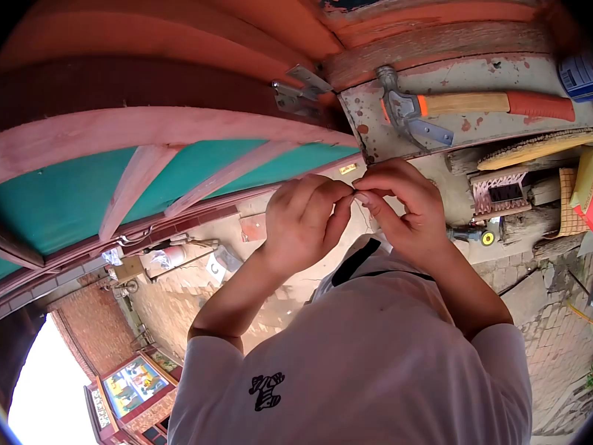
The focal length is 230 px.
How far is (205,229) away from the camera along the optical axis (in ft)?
7.35

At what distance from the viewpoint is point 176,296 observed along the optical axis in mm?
4455

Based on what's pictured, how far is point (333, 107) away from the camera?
0.30 m

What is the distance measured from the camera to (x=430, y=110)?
0.20 metres

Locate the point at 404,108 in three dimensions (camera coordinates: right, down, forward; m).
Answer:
(0.118, -0.126, 0.207)

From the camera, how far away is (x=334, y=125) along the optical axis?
0.30 metres

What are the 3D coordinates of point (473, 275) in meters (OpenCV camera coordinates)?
(0.232, 0.067, 0.225)

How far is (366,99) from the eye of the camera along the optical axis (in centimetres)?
25.4

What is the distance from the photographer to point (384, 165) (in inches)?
7.92

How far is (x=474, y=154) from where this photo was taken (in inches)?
32.85

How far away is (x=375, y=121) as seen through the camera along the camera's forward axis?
25.7 cm
